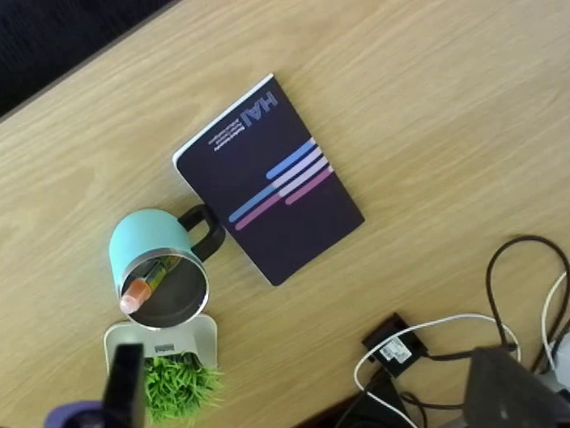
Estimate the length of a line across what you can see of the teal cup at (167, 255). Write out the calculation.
True size ~ 12.4 cm
Endpoints: (164, 210), (173, 325)
Size in the image = sqrt((173 - 164)**2 + (325 - 210)**2) = 115 px
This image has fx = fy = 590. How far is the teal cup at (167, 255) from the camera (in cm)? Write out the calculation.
Depth = focal length * true size / size in the image = 590 * 12.4 / 115 = 63.6 cm
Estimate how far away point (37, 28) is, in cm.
119.6
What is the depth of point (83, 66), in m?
0.563
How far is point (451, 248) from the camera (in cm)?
76.1
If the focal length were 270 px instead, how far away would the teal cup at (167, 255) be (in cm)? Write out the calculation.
Depth = focal length * true size / size in the image = 270 * 12.4 / 115 = 29.1 cm
